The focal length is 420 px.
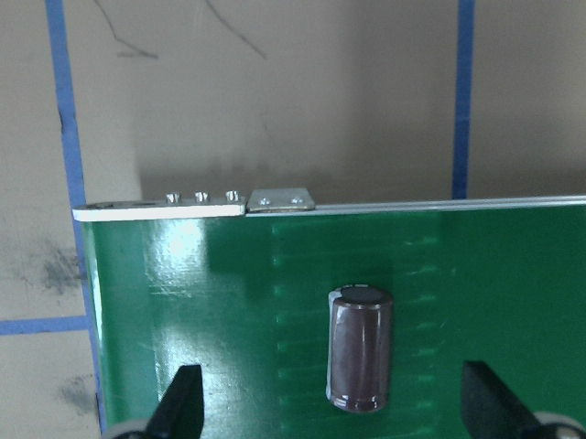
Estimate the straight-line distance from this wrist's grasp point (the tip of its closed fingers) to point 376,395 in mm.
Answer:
62

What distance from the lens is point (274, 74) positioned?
0.256 metres

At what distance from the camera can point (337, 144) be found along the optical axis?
0.871ft

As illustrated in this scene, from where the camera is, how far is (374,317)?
0.198 meters

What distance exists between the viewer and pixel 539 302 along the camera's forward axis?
0.215 meters

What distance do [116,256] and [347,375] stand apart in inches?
4.90

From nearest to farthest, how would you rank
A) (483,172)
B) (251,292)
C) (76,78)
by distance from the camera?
1. (251,292)
2. (76,78)
3. (483,172)

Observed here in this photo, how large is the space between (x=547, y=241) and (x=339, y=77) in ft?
0.482

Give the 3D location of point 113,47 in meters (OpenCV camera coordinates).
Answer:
(-0.108, -0.102, 0.249)

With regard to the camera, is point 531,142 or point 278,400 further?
point 531,142

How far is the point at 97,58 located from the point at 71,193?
8.4 cm

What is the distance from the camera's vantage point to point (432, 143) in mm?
268

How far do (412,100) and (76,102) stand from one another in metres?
0.204

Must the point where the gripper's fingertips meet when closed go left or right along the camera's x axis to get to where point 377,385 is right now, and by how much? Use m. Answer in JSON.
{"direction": "right", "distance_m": 0.028}

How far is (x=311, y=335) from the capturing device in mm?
212

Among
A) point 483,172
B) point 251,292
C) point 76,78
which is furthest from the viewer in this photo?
point 483,172

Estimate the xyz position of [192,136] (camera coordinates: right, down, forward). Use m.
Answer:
(-0.064, -0.051, 0.261)

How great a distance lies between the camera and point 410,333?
214mm

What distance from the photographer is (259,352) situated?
21.2 cm

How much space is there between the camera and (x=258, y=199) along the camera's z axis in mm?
217

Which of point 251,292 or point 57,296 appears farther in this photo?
point 57,296

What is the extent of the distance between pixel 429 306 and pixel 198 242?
0.389 feet

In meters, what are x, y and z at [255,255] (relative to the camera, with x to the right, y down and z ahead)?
(-0.020, 0.018, 0.203)

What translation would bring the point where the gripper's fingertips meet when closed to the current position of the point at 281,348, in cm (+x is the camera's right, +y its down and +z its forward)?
(-2.0, 0.7, 5.2)

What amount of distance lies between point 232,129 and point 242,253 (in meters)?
0.094

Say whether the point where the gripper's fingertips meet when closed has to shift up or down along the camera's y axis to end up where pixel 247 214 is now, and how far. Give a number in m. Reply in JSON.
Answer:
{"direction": "up", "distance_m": 0.061}

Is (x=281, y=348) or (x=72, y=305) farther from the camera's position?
(x=72, y=305)
